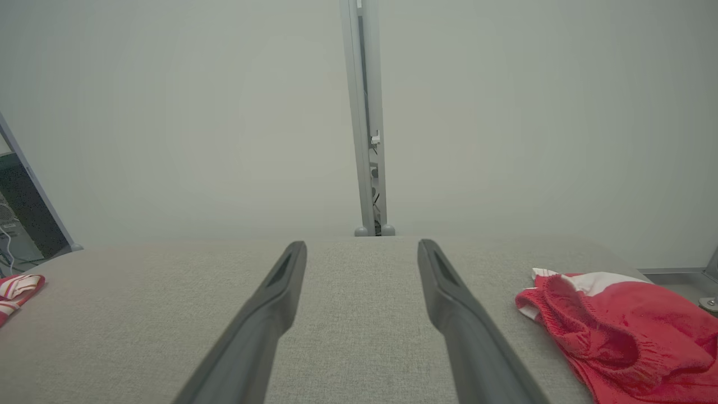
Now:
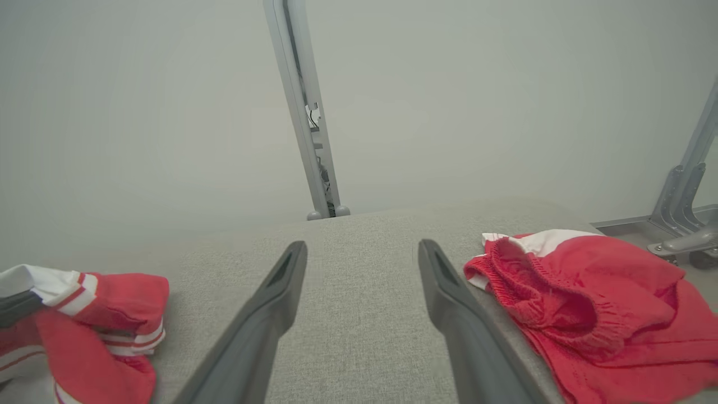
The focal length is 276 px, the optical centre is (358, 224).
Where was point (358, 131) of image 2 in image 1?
[412, 157]
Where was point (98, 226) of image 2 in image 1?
[171, 218]
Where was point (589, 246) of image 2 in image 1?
[635, 291]
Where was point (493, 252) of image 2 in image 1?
[546, 286]
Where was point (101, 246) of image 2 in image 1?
[170, 235]
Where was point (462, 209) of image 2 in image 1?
[512, 241]
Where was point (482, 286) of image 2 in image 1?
[532, 316]
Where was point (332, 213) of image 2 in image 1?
[378, 231]
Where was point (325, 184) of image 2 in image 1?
[373, 200]
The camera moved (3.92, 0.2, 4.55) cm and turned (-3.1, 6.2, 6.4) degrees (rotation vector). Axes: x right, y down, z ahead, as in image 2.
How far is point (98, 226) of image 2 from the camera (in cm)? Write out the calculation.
Match in image 1: (171, 218)
Lens distortion: too large to triangulate
Estimated depth ≈ 70.7 cm
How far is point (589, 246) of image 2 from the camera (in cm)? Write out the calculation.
Match in image 1: (635, 291)
Lens distortion: too large to triangulate
Estimated depth ≈ 23.9 cm
